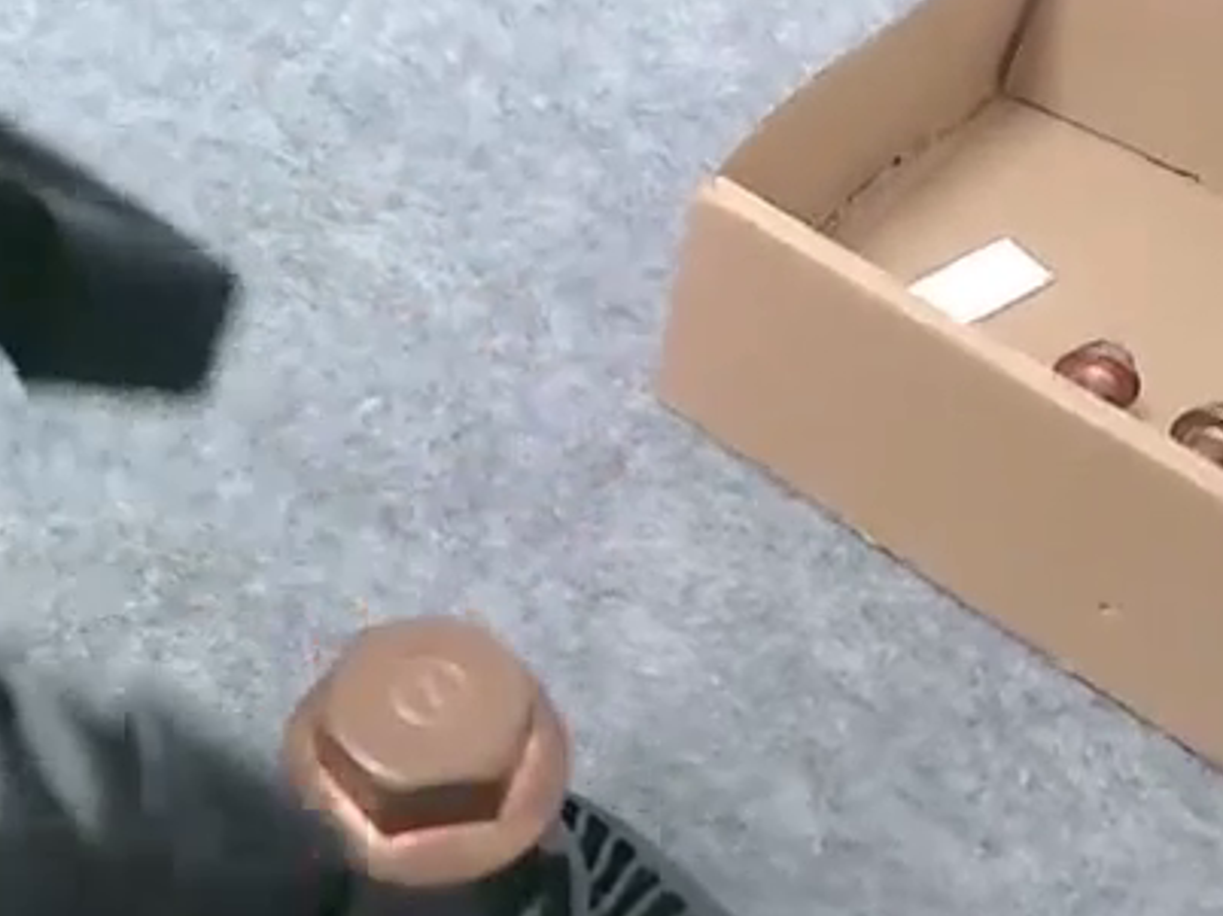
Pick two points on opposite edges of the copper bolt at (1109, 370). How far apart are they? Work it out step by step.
True size ~ 1.8 cm
Endpoints: (1073, 350), (1139, 387)
Size in pixels = sqrt((1139 - 1073)**2 + (387 - 350)**2) = 76 px
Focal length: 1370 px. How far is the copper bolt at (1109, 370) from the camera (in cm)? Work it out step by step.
Distance = focal length * true size / size in pixels = 1370 * 1.8 / 76 = 32.4 cm
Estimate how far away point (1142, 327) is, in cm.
37.4
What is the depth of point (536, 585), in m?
0.314
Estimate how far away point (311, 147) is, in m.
0.395
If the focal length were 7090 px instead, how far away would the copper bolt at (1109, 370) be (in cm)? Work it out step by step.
Distance = focal length * true size / size in pixels = 7090 * 1.8 / 76 = 167.9 cm
